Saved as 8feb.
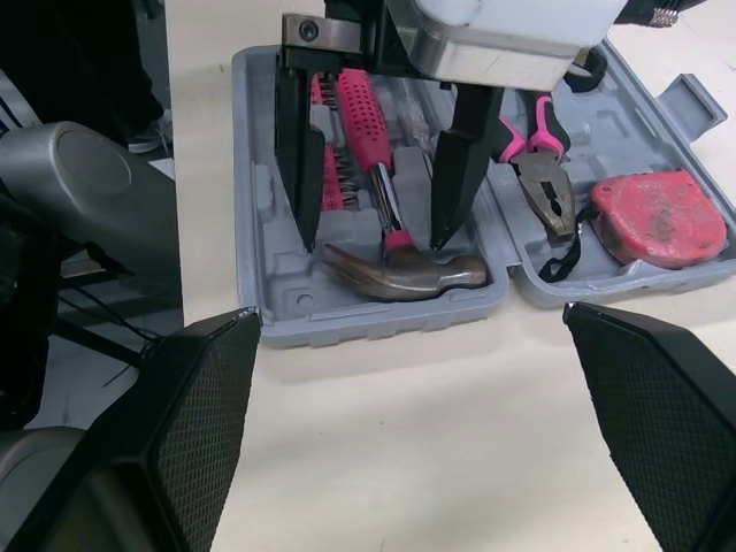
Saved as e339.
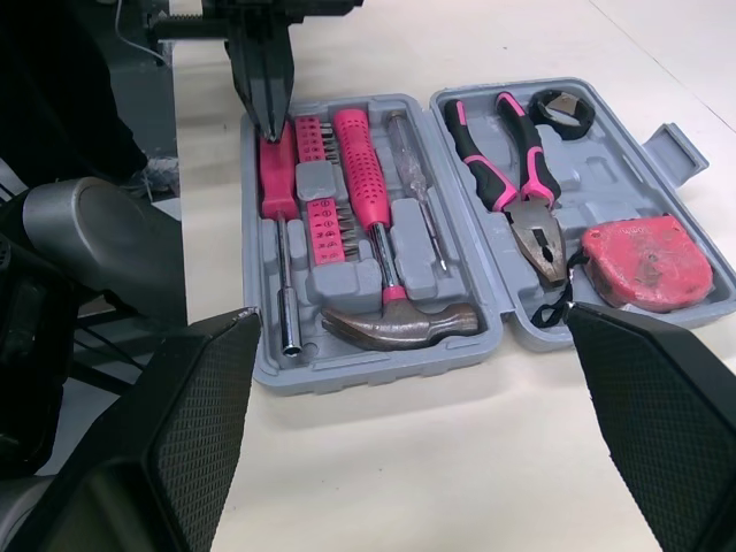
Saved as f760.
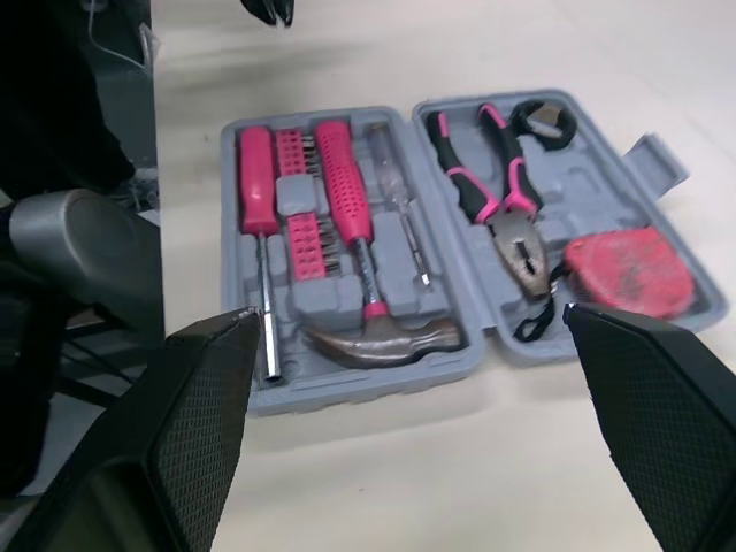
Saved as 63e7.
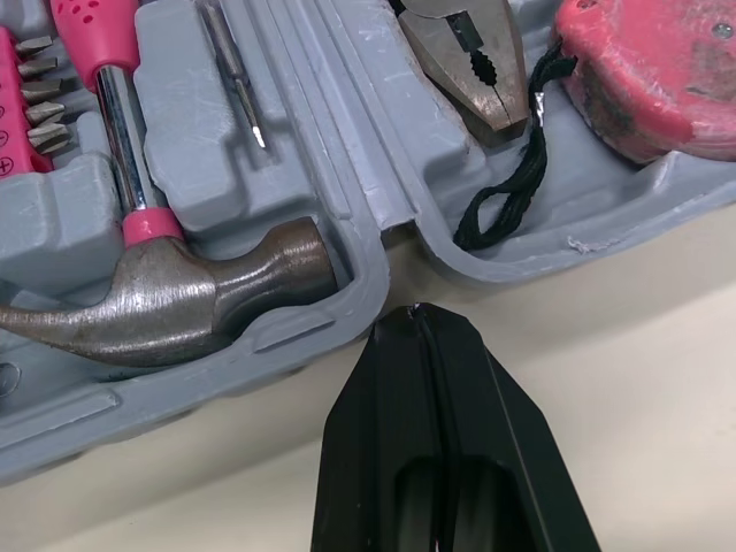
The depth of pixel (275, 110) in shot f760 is 34.2 cm.
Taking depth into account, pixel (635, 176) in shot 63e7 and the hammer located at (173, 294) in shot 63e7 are 10.5 cm apart.
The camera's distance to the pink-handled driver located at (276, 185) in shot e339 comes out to 26.4 cm.
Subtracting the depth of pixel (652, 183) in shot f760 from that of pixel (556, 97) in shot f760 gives 5.6 cm.
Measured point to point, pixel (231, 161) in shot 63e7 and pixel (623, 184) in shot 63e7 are 9.1 cm apart.
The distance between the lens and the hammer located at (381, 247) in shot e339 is 24.6 cm.
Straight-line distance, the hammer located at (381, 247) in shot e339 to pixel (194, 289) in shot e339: 10.3 cm.
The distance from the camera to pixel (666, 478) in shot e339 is 6.9 cm.
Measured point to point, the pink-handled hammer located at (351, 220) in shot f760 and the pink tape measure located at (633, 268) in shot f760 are 15.2 cm apart.
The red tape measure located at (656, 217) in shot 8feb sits 22.2 cm from the camera.
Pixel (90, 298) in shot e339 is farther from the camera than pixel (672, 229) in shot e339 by 11.1 cm.
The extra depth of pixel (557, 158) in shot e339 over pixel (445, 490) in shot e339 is 10.0 cm.
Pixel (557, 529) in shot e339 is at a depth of 18.0 cm.
